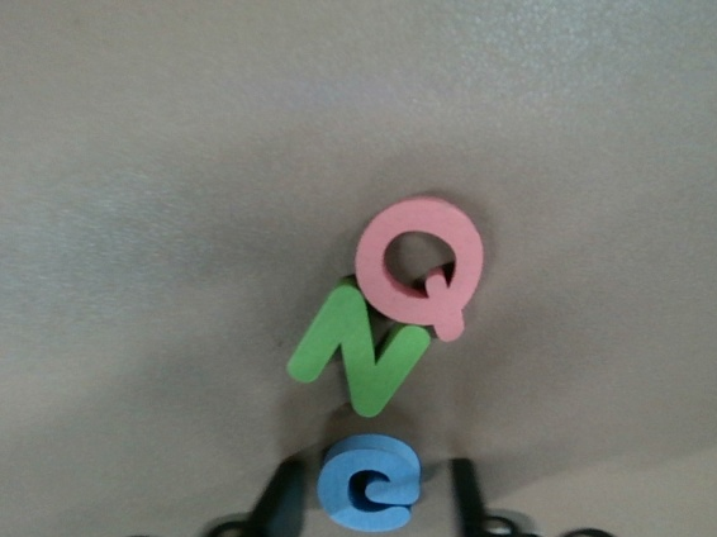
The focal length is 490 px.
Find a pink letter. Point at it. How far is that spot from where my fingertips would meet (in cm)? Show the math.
Where the fingertips would meet: pixel (376, 484), depth ≈ 16.4 cm
Pink letter: pixel (437, 307), depth ≈ 13.2 cm
Forward = object depth - fingertip depth = 13.2 - 16.4 = -3.2 cm
Right of the fingertips ≈ 1.9 cm
Down from the fingertips ≈ -5.9 cm
Straight-line distance = √(forward² + right² + down²) = √((-3.2)² + 1.9² + (-5.9)²) = 7.0 cm
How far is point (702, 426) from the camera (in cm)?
15.0
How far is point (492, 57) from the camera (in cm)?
11.5
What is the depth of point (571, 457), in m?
0.15
